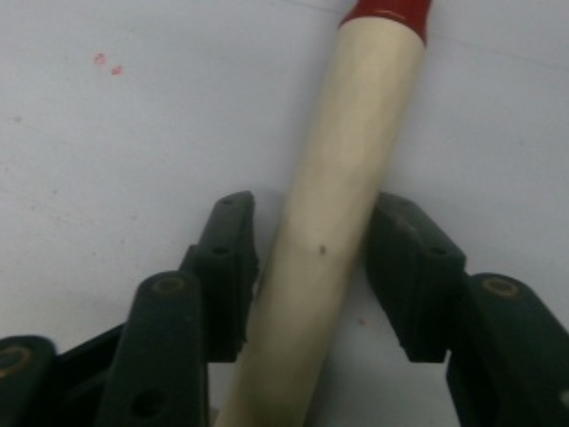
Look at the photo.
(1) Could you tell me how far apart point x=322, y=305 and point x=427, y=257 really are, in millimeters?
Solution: Just about 26 mm.
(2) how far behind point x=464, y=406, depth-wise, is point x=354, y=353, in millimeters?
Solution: Roughly 44 mm.
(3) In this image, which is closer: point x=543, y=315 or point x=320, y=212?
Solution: Pretty sure it's point x=543, y=315.
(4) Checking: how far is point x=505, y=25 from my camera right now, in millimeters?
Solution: 118 mm or so.
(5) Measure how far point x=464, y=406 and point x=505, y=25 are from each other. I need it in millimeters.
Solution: ~111 mm
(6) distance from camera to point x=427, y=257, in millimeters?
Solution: 69 mm from the camera.
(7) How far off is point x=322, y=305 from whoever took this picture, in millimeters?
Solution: I'd estimate 83 mm.
